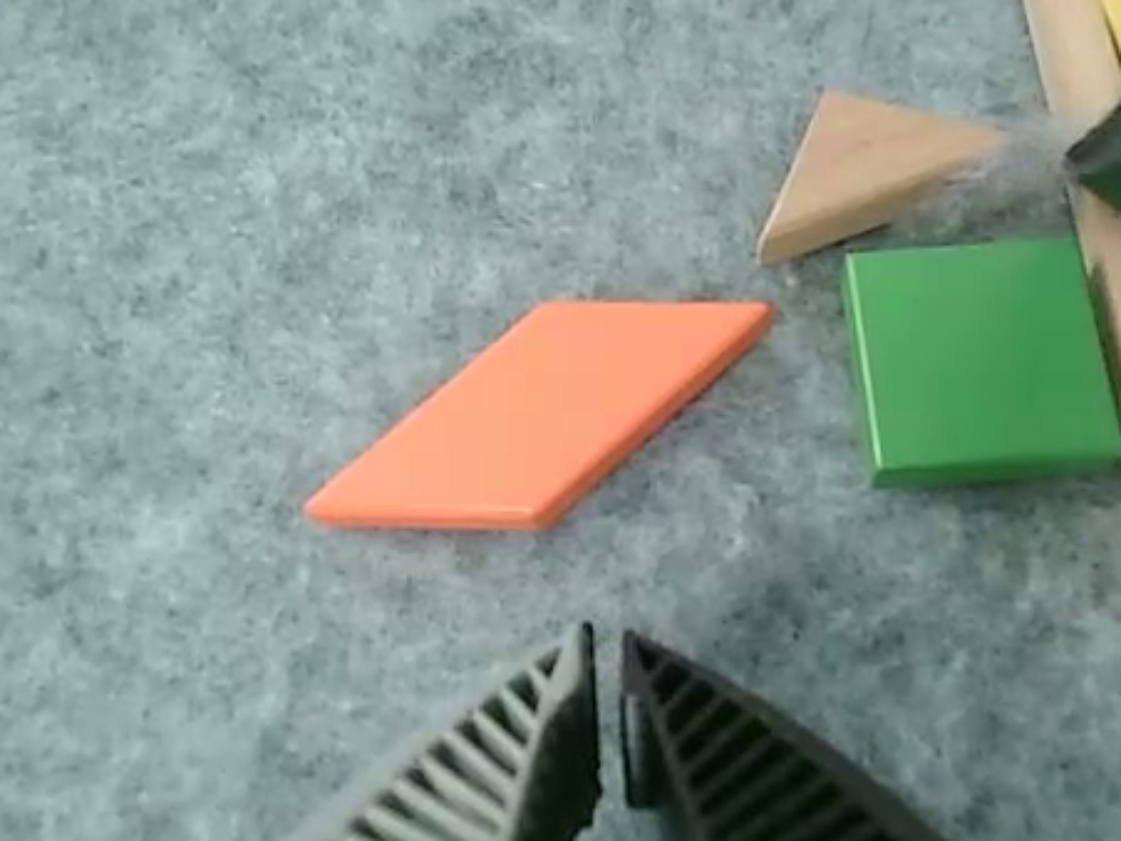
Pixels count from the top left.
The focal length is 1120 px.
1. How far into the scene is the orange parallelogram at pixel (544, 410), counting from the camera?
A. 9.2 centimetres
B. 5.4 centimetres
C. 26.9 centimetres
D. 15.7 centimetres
D
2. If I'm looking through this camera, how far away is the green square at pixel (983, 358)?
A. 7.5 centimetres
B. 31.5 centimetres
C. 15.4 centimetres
C
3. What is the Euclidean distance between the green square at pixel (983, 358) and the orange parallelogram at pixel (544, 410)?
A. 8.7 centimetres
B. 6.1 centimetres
B
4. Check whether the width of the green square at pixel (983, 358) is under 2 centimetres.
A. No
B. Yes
A
